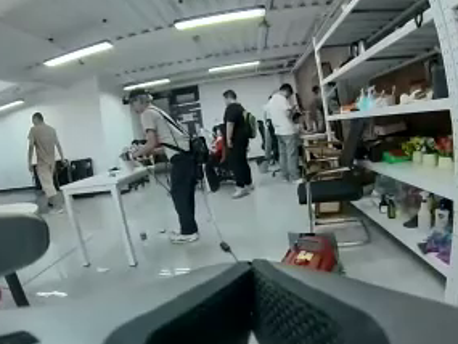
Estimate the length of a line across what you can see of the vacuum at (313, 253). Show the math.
Real span ≈ 23.8 cm
Endpoints: (286, 253), (338, 253)
Span in the image = 338 − 286 = 52 px
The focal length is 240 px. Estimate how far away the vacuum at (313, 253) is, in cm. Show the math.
Distance = focal length × real span / span in the image = 240 × 23.8 / 52 = 109.8 cm
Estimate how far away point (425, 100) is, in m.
1.104
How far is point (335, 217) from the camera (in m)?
2.378
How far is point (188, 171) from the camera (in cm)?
225.8
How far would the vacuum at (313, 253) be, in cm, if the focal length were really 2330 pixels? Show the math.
Distance = focal length × real span / span in the image = 2330 × 23.8 / 52 = 1066.4 cm
